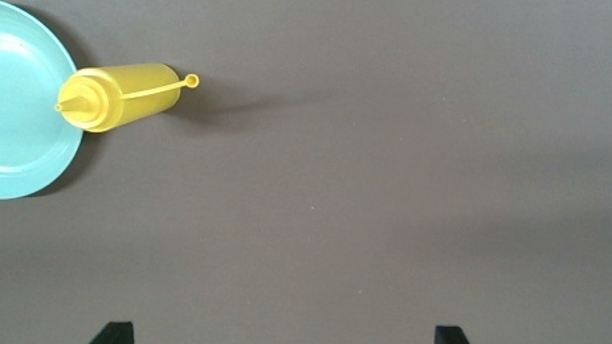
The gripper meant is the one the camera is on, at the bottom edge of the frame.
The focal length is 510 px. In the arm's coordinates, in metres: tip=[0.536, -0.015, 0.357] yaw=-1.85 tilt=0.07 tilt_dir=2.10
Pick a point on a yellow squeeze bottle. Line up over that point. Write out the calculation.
Yellow squeeze bottle: pixel (102, 98)
Going straight down, the gripper lands at: (326, 149)
Offset right in the image ~ -0.157 m
Offset up in the image ~ 0.063 m
Image right, in the arm's axes = (cos(yaw), sin(yaw)) = (cos(-1.85), sin(-1.85)) = (-0.276, -0.961)
Image up, in the arm's axes = (-sin(yaw), cos(yaw)) = (0.961, -0.276)
Move = offset right * image right + offset up * image up = -0.157 * (-0.276, -0.961) + 0.063 * (0.961, -0.276) = (0.104, 0.133) m
New position = tip + move = (0.536, -0.015) + (0.104, 0.133) = (0.640, 0.118) m
Length of the move = sqrt(0.104**2 + 0.133**2) = 0.169 m
Already lined up (within 0.02 m)? 0.169 >= 0.02, so no
